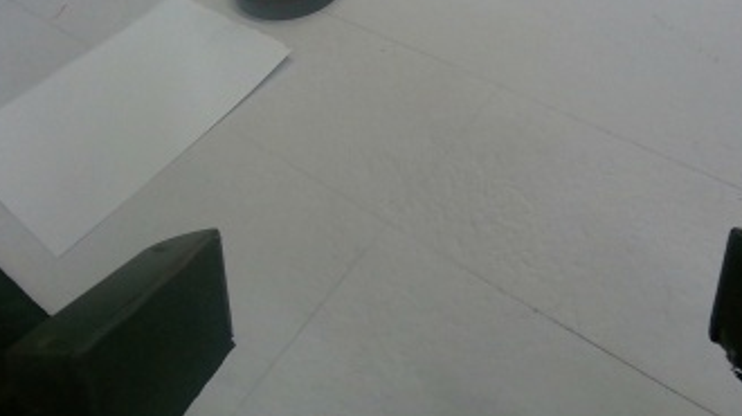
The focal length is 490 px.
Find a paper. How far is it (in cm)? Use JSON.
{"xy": [118, 115], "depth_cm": 24.8}
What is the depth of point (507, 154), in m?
0.218
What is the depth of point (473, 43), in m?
0.257
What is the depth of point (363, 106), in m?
0.239
